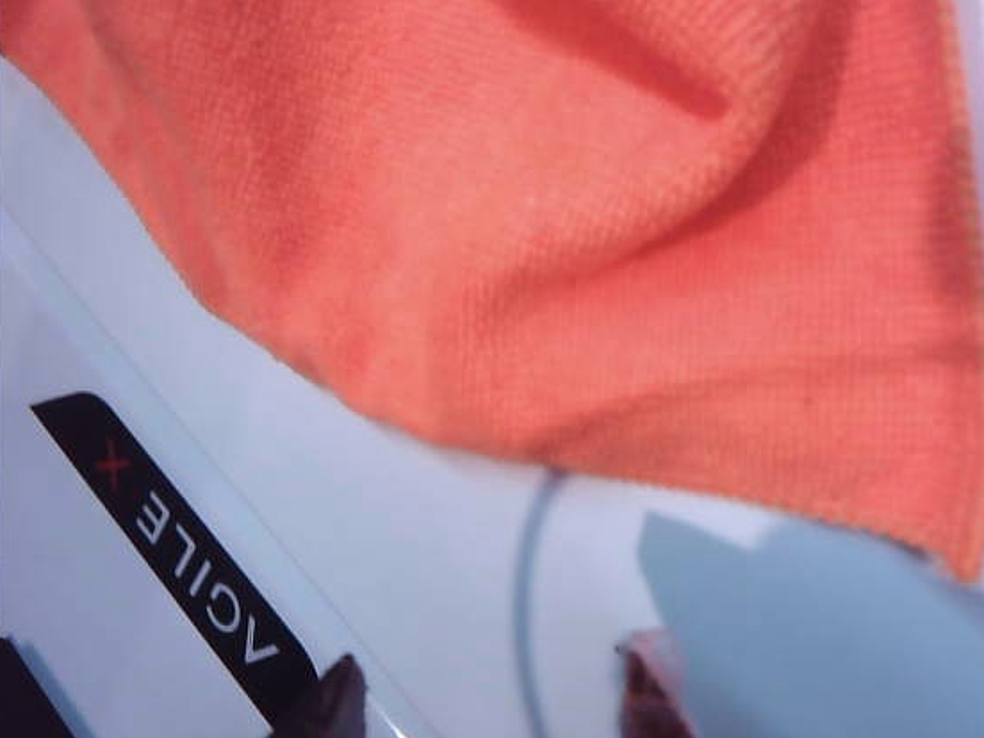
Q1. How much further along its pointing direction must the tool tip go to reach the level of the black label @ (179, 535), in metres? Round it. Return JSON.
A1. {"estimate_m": 0.10}

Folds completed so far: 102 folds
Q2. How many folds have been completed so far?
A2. 102 folds

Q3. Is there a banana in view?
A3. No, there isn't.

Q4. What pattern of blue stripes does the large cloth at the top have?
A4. The cloth has no blue stripes; it is a plain orange-coral colour.

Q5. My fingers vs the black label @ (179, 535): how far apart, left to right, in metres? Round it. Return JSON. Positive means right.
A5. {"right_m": -0.10}

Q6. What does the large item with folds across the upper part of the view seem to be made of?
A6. It seems to be made of soft woven or knitted fabric.

